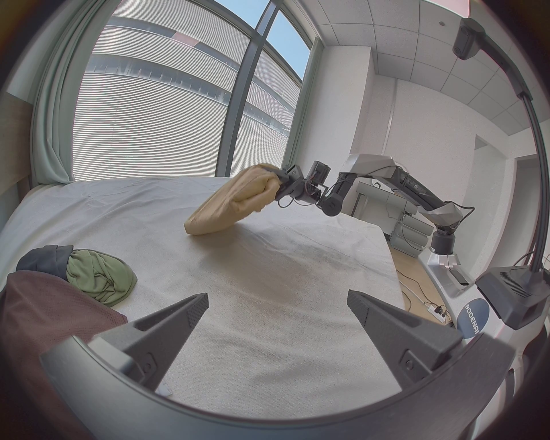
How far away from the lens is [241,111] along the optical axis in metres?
1.224

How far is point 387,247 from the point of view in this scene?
66.4 cm

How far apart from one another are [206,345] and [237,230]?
33.5 cm

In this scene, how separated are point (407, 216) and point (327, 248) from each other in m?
2.203

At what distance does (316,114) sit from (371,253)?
204.3cm

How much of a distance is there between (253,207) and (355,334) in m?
0.308

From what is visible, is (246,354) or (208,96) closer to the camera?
(246,354)

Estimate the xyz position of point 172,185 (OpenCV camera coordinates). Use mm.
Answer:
(-592, -200, 740)

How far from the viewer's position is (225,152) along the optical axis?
1.360 meters

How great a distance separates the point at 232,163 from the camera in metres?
1.470

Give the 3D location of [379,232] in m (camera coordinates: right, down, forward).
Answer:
(0.731, 0.086, 0.894)

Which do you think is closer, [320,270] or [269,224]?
[320,270]

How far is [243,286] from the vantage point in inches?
10.48

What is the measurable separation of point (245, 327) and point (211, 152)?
4.962 ft

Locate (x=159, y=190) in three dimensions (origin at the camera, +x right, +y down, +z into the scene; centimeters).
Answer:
(-58.2, -15.3, 62.3)

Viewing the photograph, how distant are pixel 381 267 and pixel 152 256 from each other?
0.684 metres

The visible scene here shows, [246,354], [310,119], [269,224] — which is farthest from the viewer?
[310,119]

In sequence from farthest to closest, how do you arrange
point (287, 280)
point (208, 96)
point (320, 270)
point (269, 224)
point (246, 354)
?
point (208, 96), point (269, 224), point (320, 270), point (287, 280), point (246, 354)

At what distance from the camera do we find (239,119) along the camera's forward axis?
1.249 meters

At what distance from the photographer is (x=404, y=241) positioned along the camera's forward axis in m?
1.812

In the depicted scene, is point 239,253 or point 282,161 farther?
point 282,161

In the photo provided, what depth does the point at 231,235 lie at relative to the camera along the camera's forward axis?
0.421 m

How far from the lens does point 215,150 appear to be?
1.337 metres
